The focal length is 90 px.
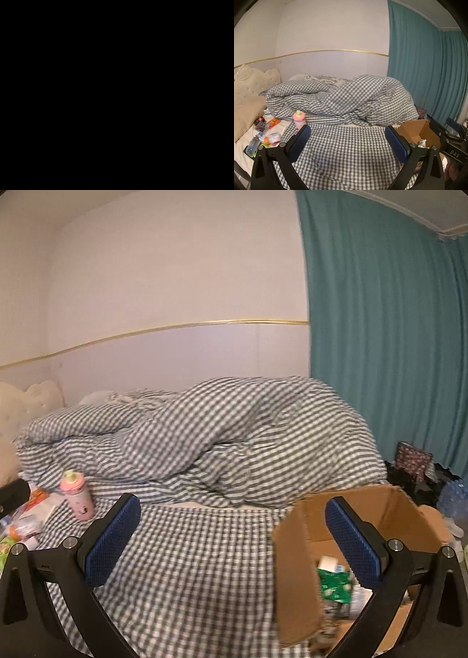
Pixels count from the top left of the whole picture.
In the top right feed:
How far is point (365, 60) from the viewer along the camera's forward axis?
1.261 m

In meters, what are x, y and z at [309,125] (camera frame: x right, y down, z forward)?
(-0.278, 0.187, 0.606)

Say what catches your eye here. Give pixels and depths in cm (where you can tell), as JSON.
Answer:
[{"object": "beige pillow", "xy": [247, 114]}, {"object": "clear water bottle", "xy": [254, 143]}, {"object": "orange packet", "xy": [273, 122], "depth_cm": 55.3}, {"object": "cream headboard", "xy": [251, 80]}, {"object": "pink bottle", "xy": [299, 119], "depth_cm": 48.0}, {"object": "rumpled grey-checked duvet", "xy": [351, 98], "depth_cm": 56.7}]

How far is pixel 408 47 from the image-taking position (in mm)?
1129

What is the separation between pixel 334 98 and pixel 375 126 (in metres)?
0.359

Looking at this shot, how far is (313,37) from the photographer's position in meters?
1.113

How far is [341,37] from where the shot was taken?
1123 mm

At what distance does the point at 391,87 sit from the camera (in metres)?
0.653

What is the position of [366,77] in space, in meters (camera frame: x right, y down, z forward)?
(0.135, -0.162, 0.612)

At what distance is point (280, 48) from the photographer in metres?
1.137

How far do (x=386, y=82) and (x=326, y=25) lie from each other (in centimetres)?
127.1

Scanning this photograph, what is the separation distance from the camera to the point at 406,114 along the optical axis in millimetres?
590

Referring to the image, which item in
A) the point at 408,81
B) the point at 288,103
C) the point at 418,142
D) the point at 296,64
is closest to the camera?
the point at 418,142

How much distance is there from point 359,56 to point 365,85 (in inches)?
34.83

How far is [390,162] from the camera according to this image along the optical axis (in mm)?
349

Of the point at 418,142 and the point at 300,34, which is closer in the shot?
the point at 418,142

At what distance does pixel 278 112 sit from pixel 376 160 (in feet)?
2.457

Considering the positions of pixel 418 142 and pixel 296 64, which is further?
pixel 296 64
